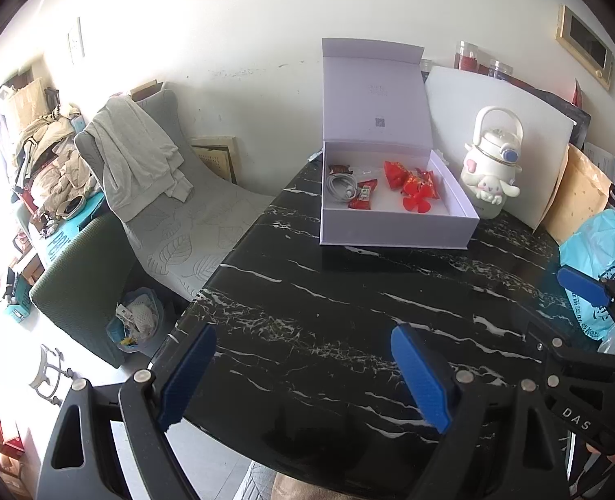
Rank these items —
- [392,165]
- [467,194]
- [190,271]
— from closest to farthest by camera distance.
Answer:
[467,194]
[392,165]
[190,271]

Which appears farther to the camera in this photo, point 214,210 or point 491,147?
point 214,210

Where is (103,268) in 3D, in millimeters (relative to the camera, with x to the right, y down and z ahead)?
(-751, 67, 692)

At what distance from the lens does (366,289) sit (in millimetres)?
289

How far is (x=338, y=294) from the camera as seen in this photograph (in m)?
0.286

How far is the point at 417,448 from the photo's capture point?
160mm

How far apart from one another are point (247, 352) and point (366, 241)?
0.677 feet

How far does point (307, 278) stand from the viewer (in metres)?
0.304

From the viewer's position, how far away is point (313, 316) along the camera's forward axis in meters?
0.268

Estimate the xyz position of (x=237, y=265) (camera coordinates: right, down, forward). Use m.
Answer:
(-0.093, 0.020, 0.324)

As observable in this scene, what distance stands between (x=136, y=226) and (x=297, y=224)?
633 millimetres

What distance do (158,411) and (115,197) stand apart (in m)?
0.804

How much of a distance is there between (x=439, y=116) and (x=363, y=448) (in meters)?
0.565

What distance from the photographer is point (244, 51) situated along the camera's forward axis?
0.622 metres

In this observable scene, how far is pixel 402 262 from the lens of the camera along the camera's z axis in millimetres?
315

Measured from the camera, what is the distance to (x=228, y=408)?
0.652 ft

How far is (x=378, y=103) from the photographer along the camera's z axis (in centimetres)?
43.3

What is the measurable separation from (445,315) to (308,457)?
0.703ft

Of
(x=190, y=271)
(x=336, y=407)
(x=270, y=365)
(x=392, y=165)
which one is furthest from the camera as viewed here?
(x=190, y=271)

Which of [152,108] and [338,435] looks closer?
[338,435]

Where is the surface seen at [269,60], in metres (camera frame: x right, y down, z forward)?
(-0.121, -0.610, 0.625)

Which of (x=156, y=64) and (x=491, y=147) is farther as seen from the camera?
(x=156, y=64)

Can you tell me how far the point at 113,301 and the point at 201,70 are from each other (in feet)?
3.163
